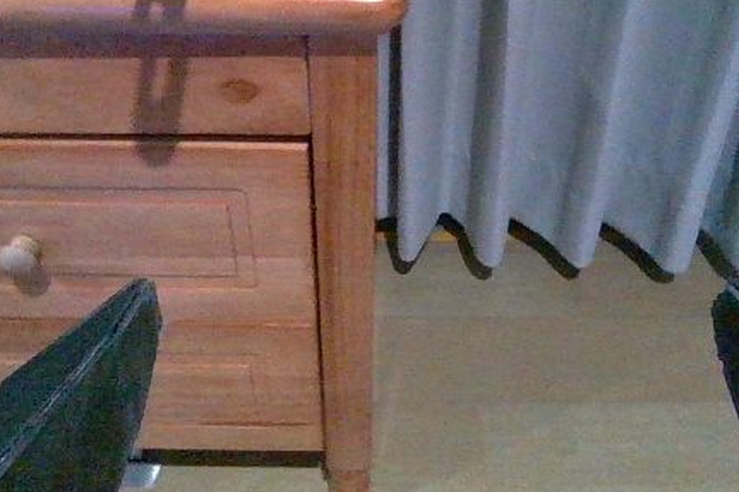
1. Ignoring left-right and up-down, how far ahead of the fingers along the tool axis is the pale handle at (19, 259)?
It's 0.263 meters.
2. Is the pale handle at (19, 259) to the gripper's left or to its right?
Hmm, left.
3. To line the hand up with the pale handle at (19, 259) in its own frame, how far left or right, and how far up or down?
Move the gripper 0.235 meters left and 0.206 meters down.
